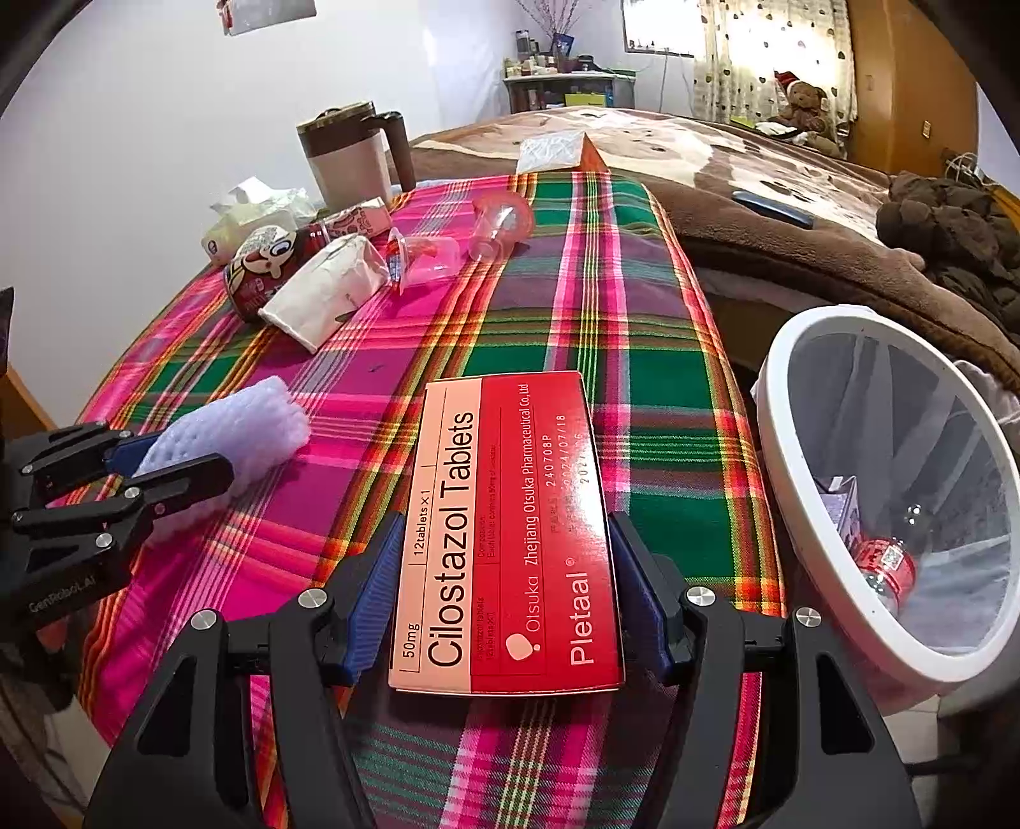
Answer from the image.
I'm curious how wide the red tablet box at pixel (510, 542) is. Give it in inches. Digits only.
2.2
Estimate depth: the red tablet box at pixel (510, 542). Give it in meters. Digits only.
0.102
